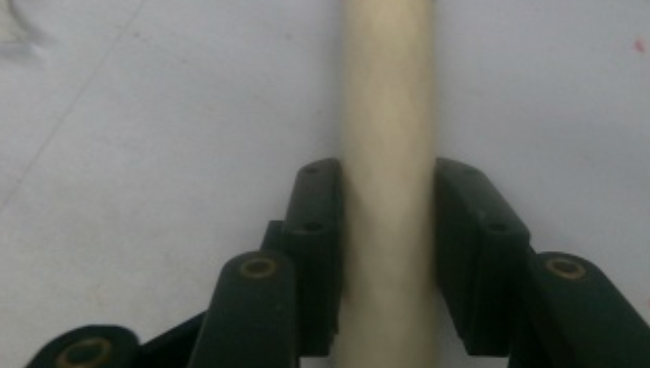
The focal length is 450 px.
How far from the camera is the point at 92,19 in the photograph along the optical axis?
130 mm

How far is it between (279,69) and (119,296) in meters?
0.070

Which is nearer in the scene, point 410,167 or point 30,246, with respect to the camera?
point 410,167

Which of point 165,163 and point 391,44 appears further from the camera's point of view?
point 165,163

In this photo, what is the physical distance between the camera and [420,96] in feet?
0.302

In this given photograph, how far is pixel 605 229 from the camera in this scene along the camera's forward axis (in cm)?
11.2

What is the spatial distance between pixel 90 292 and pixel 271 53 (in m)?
0.076

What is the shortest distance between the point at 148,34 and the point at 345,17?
0.200ft

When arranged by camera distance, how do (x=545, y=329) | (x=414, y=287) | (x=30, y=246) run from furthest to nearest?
(x=30, y=246)
(x=414, y=287)
(x=545, y=329)

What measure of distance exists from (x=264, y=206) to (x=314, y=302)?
1.71 inches

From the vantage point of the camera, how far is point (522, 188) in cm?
11.5

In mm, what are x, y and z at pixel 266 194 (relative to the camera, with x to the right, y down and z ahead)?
(-14, 3, 115)

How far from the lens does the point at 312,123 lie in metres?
0.121

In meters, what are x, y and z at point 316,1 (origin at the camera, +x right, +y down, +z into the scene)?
(-0.002, -0.053, 0.131)

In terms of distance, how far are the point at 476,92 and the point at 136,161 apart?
9.2 centimetres

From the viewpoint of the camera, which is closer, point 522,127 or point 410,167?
point 410,167

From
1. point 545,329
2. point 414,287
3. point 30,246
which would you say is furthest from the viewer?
point 30,246

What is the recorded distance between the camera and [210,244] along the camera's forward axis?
0.112 m

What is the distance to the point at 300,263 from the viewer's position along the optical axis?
0.075 m

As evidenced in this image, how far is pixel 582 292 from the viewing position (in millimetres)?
63

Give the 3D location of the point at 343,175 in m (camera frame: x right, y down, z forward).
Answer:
(0.004, -0.002, 0.093)

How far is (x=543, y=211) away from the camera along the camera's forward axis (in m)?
0.113
